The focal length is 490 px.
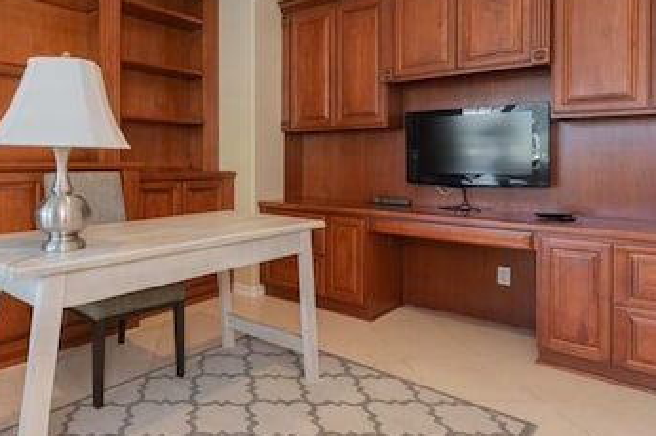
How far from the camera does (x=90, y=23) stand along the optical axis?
2.87 meters

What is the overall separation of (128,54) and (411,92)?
2.12 metres

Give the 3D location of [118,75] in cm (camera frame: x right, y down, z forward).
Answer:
(-136, -93, 287)

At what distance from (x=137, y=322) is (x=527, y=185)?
2.53 meters

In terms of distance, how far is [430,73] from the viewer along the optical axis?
10.8 feet

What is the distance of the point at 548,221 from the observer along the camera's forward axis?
2914 mm

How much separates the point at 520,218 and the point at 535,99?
2.55ft

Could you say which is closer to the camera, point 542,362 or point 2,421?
point 2,421

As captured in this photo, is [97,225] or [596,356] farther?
[596,356]

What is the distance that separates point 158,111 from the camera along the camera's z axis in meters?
3.62

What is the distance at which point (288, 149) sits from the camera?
13.4ft

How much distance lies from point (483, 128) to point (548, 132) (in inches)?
13.4

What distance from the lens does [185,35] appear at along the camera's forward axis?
3765mm

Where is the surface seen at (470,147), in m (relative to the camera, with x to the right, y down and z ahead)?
(0.86, -0.47, 3.33)

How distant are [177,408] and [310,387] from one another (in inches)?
25.5

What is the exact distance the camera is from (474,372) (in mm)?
2812

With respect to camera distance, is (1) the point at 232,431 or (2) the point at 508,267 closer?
(1) the point at 232,431

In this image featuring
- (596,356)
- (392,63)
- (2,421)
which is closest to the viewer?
(2,421)

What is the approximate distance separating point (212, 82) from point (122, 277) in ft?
8.61

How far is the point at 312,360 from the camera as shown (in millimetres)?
2501

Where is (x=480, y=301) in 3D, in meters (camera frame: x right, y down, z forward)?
(0.95, 0.53, 3.64)

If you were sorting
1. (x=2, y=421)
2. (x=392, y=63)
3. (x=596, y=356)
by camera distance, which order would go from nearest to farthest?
1. (x=2, y=421)
2. (x=596, y=356)
3. (x=392, y=63)

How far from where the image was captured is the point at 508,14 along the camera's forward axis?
9.94ft
